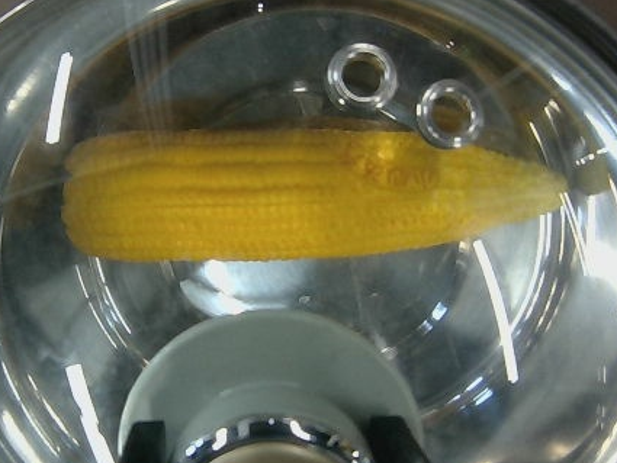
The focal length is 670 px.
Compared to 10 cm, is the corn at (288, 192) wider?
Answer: No
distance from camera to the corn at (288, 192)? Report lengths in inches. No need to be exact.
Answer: 9 in or so.
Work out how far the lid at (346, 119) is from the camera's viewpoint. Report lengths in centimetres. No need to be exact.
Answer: Roughly 23 cm from the viewpoint.
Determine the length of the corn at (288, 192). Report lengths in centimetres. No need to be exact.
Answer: It's 17 cm long.
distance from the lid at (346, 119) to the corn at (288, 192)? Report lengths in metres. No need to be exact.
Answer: I'd say 0.03 m.
